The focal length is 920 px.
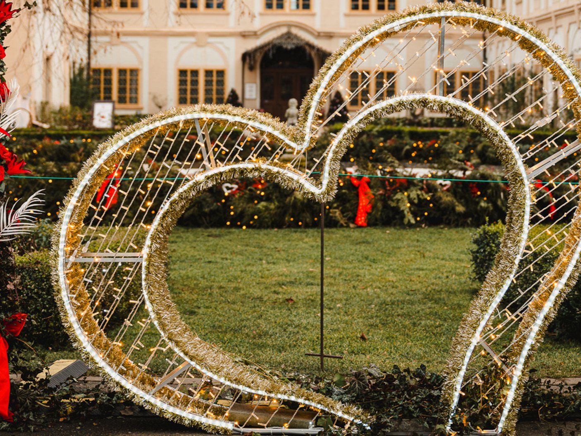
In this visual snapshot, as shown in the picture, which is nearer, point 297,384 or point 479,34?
point 297,384

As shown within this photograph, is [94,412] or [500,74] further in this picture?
[500,74]

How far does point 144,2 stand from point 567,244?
28993 millimetres

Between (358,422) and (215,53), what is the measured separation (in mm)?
28534

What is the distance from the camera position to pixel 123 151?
4.97 metres

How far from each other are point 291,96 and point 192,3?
4827 millimetres

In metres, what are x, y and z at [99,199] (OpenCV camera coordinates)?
(-1.04, -0.10, 5.05)

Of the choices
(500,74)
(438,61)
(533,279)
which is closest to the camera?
(438,61)

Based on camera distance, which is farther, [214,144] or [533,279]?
[533,279]

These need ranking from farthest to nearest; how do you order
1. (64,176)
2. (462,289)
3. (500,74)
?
(500,74) → (64,176) → (462,289)

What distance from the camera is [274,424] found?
4979 millimetres

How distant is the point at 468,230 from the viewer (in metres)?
12.7

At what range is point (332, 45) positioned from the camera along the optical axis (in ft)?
105

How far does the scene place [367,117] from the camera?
4.60 m

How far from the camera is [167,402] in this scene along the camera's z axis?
5.01m

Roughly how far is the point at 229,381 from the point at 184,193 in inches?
41.1

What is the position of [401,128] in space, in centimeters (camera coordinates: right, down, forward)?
(195, -156, 1600)

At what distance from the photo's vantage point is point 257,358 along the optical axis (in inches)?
262

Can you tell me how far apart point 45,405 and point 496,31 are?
319cm

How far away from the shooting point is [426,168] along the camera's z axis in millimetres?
13761

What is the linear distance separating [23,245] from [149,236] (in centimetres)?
345

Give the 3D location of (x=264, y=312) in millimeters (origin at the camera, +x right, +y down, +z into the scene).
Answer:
(-224, 835, 8194)

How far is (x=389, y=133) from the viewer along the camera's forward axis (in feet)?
50.8
